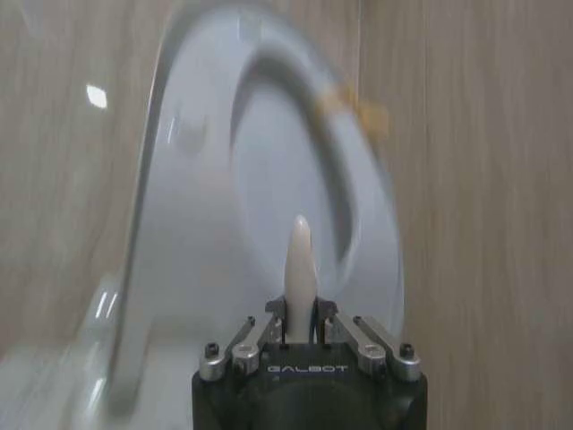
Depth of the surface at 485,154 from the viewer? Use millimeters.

I'd estimate 615 millimeters.

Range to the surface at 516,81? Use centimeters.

Close to 58.8 centimeters.

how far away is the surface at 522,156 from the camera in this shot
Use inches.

22.0 inches, roughly.

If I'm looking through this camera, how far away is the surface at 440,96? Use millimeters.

Depth: 724 millimeters.

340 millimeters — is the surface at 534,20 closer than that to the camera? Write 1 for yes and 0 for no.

0

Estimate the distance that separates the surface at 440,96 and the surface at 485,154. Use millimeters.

Roughly 172 millimeters in a straight line.

